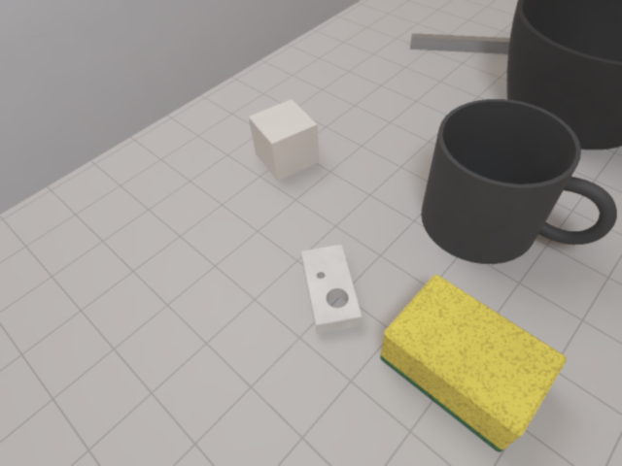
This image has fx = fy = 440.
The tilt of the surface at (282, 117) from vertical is 90°.
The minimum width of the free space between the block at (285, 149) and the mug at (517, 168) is 4.0 inches.
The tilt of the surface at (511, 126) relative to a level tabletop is 90°.
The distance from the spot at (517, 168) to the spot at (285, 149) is 7.5 inches.
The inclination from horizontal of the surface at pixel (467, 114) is 90°.
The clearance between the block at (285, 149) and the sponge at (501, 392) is 6.6 inches.
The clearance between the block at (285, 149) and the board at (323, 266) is 3.6 inches.
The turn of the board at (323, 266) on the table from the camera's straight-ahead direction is 6°.
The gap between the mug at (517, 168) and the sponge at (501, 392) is 1.9 inches.
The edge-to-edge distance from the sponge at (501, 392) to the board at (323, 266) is 0.9 inches.
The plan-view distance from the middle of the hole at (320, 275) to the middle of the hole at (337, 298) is 0.9 inches.
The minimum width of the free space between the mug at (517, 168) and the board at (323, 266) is 2.8 inches.
